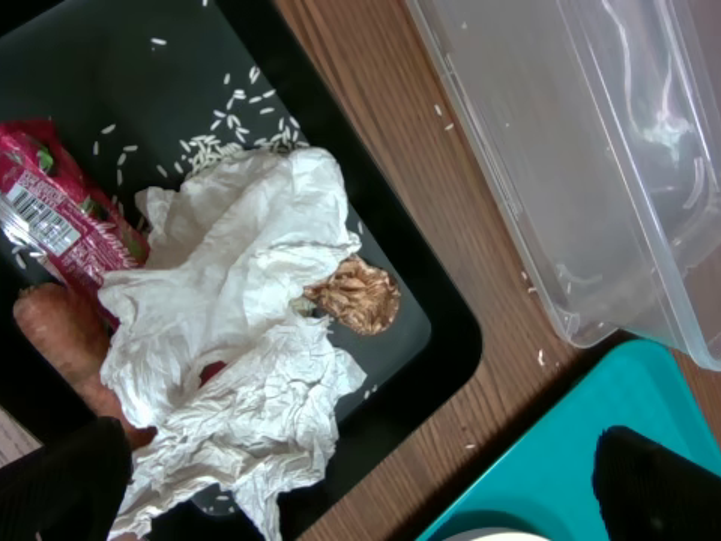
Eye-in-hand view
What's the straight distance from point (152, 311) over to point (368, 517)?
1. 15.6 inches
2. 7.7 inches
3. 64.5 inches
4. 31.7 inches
2. 7.7 inches

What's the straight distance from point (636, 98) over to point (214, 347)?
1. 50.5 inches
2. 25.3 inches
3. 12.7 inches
3. 12.7 inches

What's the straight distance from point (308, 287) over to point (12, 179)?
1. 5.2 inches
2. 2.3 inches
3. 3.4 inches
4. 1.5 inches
1. 5.2 inches

